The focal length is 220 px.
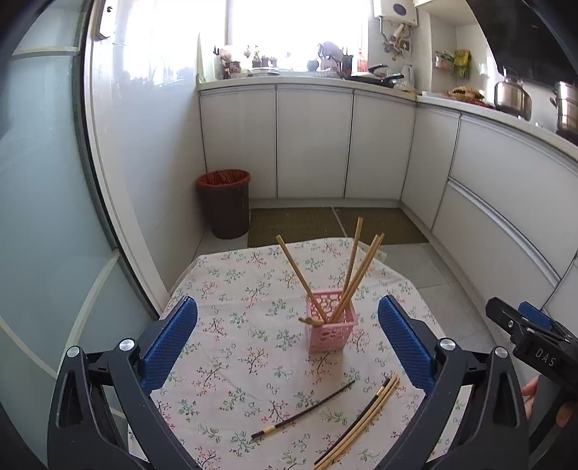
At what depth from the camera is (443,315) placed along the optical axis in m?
0.70

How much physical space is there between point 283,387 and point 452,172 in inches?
42.43

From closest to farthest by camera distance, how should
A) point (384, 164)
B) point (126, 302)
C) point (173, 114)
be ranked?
point (126, 302) < point (173, 114) < point (384, 164)

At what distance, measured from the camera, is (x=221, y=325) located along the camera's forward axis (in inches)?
16.61

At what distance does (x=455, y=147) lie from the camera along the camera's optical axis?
2.464 feet

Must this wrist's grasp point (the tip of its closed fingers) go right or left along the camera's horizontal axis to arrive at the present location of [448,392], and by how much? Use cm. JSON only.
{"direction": "right", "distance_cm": 4.8}

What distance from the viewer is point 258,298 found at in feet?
1.59

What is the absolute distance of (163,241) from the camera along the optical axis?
0.70 metres

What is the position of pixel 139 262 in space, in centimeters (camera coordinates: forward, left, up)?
(37.7, 30.3, -5.2)

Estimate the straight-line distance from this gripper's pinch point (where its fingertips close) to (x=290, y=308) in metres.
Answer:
0.35

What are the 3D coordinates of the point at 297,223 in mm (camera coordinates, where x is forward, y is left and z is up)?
(1231, -48, 73)

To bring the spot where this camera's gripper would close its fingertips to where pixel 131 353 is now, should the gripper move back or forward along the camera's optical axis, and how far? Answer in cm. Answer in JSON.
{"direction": "back", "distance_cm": 7.3}

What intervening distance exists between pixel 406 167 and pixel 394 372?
124.3cm

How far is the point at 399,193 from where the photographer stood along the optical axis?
1.32 meters

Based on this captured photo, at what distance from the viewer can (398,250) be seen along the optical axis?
1.05 m

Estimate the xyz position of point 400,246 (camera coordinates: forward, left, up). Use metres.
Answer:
(1.077, -0.588, -0.049)

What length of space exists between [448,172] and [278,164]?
897mm

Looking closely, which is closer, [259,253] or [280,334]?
[280,334]

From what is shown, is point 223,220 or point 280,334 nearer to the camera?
point 280,334

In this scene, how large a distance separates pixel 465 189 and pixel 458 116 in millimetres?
341

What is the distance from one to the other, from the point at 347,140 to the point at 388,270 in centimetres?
84.2

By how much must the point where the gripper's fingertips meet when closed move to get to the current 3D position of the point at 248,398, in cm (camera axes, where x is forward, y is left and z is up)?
(16.5, 6.7, -23.5)

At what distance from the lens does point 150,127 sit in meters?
0.55

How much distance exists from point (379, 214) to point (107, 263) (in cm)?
138.2

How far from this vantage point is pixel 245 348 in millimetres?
380

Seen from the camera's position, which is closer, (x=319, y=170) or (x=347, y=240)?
(x=347, y=240)

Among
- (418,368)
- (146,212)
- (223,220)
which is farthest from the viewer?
(223,220)
